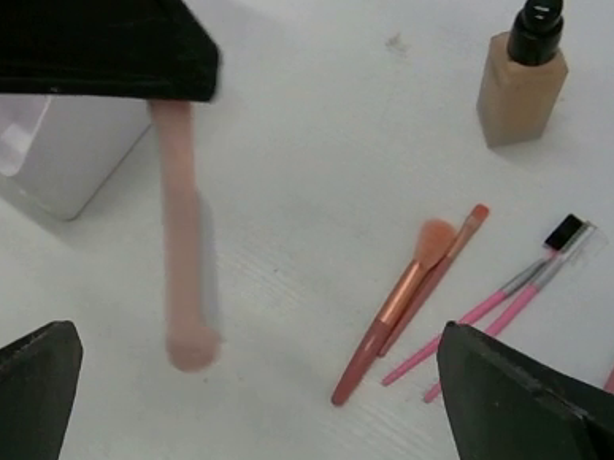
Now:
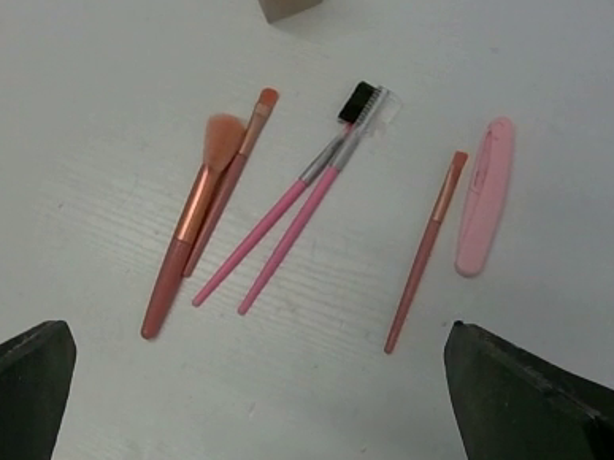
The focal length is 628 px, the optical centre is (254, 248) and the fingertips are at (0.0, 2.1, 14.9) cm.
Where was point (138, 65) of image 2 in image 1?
[365, 164]
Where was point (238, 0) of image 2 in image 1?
[463, 124]
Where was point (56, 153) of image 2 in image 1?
[279, 225]
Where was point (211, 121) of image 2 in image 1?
[427, 223]
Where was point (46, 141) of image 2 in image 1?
[272, 214]
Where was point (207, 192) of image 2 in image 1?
[413, 285]
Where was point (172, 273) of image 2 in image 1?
[369, 351]
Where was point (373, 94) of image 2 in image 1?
[581, 227]
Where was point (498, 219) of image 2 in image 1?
out of view
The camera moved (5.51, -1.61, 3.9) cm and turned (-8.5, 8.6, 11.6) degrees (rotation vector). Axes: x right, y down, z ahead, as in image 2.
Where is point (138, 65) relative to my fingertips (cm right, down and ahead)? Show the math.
Same point in image 1: (365, 164)
Lens distortion: small
Corrected for the turn = (365, 164) rotated by (8.5, -8.6, -11.6) degrees = (243, 57)
Disparity in x = 243 − 138 = 105 px
Pixels from centre = 243 − 254 = -11 px
Depth = (focal length × move right − pixels from centre × move ahead) / disparity = (628 × 5.51 − (-11) × 3.9) / 105 = (3460.28 − (-42.9)) / 105 = 3503.18 / 105 = 33.4 cm
Right of the camera = (x − centre x) × depth / focal length = (138 − 254) × 33.4 / 628 = -6.2 cm
Down from the camera = (y − centre y) × depth / focal length = (65 − 248) × 33.4 / 628 = -9.7 cm
From the fingertips = (right, down, depth) − fingertips = (-6.2, -9.7, 33.4) − (0.0, 2.1, 14.9) = (-6.2, -11.8, 18.5) cm
Is that point where the fingertips would close? no
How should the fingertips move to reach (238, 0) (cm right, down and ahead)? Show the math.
Same point in image 1: (463, 124)
Lens distortion: small
Corrected for the turn = (463, 124) rotated by (8.5, -8.6, -11.6) degrees = (331, -1)
Disparity in x = 331 − 238 = 93 px
Pixels from centre = 331 − 254 = 77 px
Depth = (focal length × move right − pixels from centre × move ahead) / disparity = (628 × 5.51 − 77 × 3.9) / 93 = (3460.28 − 300.3) / 93 = 3159.98 / 93 = 34.0 cm
Right of the camera = (x − centre x) × depth / focal length = (238 − 254) × 34.0 / 628 = -0.9 cm
Down from the camera = (y − centre y) × depth / focal length = (0 − 248) × 34.0 / 628 = -13.4 cm
From the fingertips = (right, down, depth) − fingertips = (-0.9, -13.4, 34.0) − (0.0, 2.1, 14.9) = (-0.9, -15.5, 19.1) cm
Is that point where the fingertips would close? no
